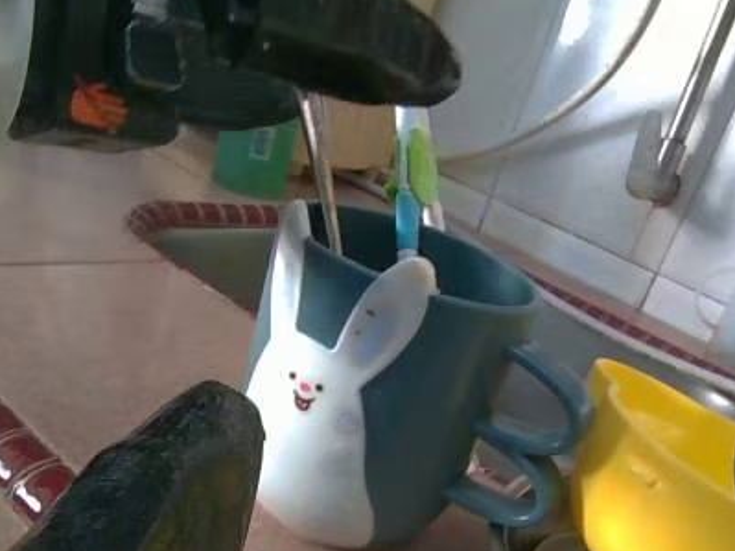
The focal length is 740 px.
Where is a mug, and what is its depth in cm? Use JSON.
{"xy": [380, 358], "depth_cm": 19.9}
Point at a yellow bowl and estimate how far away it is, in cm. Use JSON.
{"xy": [658, 516], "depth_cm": 20.0}
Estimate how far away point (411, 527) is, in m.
0.23
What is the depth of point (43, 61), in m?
0.15
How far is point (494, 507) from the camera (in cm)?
22.9
